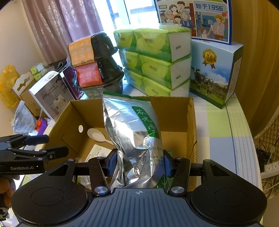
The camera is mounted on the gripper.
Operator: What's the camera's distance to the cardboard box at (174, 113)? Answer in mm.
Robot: 305 millimetres.
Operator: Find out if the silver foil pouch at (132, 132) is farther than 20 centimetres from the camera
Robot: No.
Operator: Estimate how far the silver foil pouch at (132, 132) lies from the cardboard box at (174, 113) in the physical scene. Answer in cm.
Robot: 22.0 centimetres.
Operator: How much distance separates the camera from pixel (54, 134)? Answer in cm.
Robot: 29.2 centimetres.
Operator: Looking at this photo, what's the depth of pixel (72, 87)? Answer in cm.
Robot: 50.6 centimetres.
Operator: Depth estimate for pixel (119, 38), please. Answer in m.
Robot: 0.390 metres.
